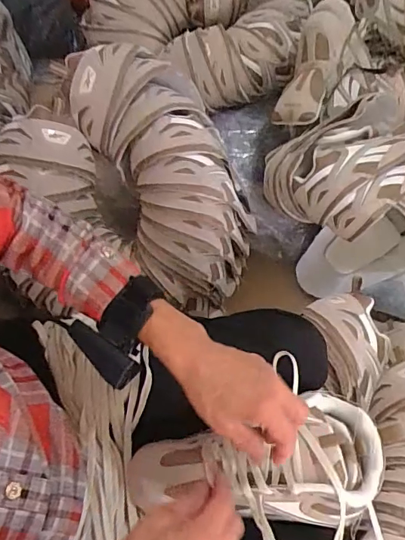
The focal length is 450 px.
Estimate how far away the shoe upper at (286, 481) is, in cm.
45.1
